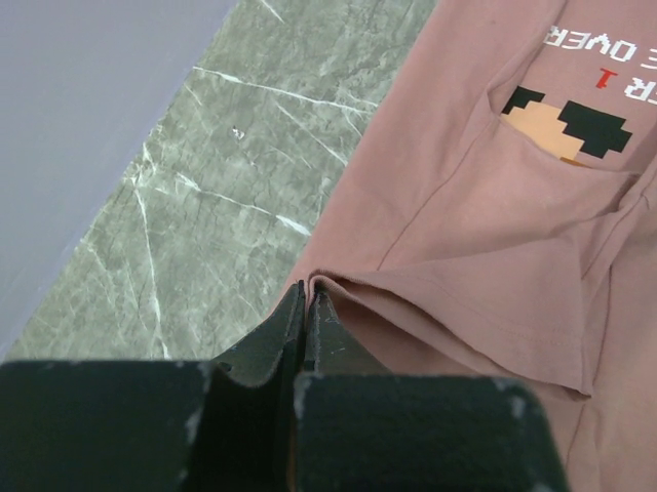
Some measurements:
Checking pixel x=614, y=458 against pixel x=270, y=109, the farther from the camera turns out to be pixel x=270, y=109.
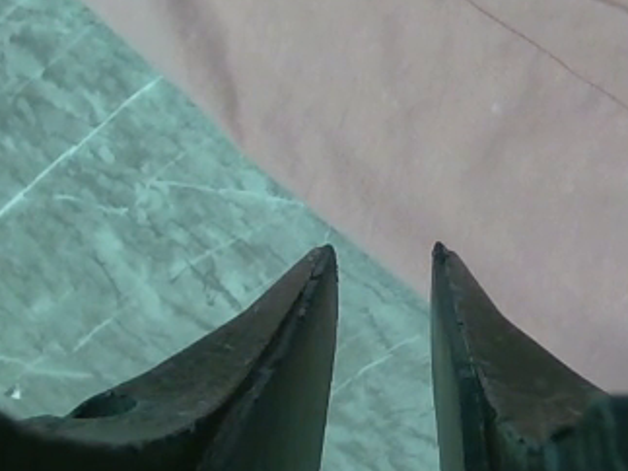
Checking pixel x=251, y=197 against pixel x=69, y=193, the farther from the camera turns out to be pixel x=69, y=193.
